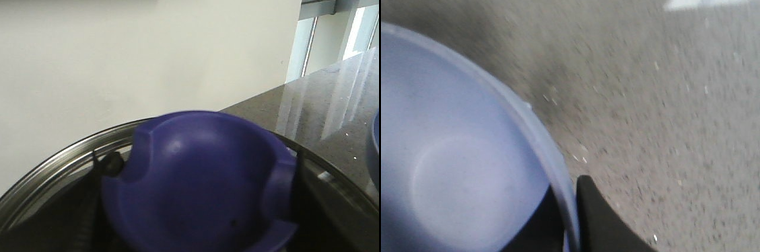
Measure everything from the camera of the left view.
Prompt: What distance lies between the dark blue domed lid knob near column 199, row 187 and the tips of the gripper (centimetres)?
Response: 1.1 centimetres

